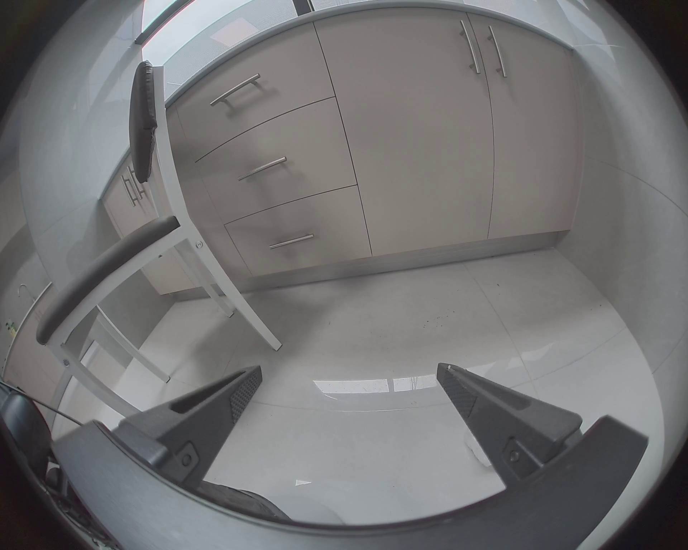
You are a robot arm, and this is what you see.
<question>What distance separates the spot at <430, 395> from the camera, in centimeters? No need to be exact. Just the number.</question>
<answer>32</answer>
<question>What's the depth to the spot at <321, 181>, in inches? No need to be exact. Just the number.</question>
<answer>18</answer>
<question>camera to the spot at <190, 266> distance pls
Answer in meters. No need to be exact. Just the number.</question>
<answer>0.53</answer>
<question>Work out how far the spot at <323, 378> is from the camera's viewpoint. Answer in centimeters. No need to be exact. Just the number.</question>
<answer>41</answer>
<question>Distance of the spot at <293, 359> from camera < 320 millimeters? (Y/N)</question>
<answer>N</answer>
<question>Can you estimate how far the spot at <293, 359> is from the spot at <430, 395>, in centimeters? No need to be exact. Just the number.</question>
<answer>35</answer>
